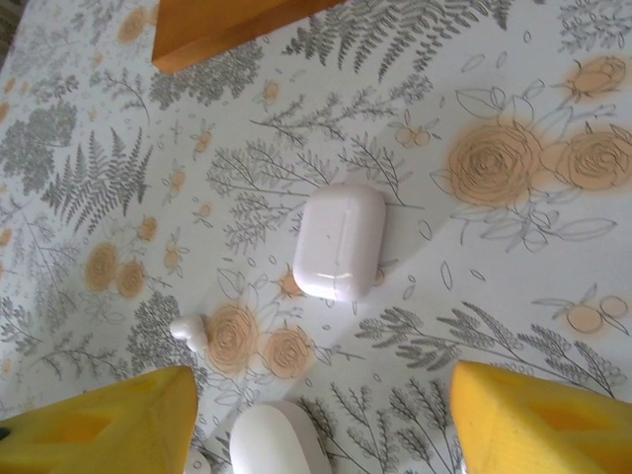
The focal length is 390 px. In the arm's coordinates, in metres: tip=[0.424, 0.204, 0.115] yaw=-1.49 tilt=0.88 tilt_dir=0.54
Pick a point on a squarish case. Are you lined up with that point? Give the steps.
Squarish case: at (339, 240)
Where the gripper would land, going straight down: (423, 373)
Error right in the image ≈ -0.029 m
Error up in the image ≈ 0.063 m
Image right, in the arm's axes = (cos(yaw), sin(yaw)) = (cos(-1.49), sin(-1.49)) = (0.081, -0.997)
Image up, in the arm's axes = (-sin(yaw), cos(yaw)) = (0.997, 0.081)
Move = error right · image right + error up · image up = -0.029 · (0.081, -0.997) + 0.063 · (0.997, 0.081) = (0.060, 0.034) m
New position = tip + move = (0.424, 0.204) + (0.060, 0.034) = (0.484, 0.238) m
Distance to move = √(0.060² + 0.034²) = 0.069 m
Lined up (within 0.02 m)? 0.069 ≥ 0.02, so no
